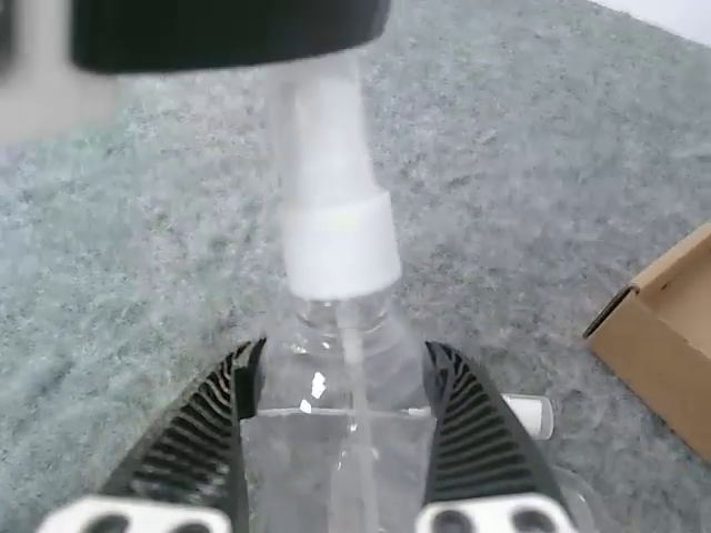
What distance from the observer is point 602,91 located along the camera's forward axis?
0.33 m

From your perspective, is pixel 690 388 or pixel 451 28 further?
pixel 451 28

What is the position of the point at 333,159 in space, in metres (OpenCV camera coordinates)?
(-0.006, -0.021, 0.097)

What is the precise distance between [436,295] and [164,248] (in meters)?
0.14

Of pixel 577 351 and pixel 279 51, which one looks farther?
pixel 577 351

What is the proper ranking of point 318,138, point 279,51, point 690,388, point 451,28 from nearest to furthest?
point 279,51, point 318,138, point 690,388, point 451,28

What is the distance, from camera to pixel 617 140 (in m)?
0.30

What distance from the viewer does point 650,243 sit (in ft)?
0.86

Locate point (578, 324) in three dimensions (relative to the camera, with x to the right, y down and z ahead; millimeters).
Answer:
(101, 27, 238)

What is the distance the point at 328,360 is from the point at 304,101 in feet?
0.19

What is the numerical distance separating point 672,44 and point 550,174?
0.525 feet

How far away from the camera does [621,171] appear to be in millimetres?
289

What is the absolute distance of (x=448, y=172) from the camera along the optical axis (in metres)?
0.29

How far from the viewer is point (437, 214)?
10.74 inches

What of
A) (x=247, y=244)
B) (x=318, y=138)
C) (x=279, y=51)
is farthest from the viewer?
(x=247, y=244)

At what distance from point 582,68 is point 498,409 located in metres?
0.31

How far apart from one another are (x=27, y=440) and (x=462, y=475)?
0.21 meters

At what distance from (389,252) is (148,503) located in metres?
0.06

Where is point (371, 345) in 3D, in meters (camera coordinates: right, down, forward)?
(0.002, 0.019, 0.118)

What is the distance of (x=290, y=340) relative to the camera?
0.389ft

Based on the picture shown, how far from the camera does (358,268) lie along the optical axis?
0.11 metres

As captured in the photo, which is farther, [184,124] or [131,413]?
[184,124]

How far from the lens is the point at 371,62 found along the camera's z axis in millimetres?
344
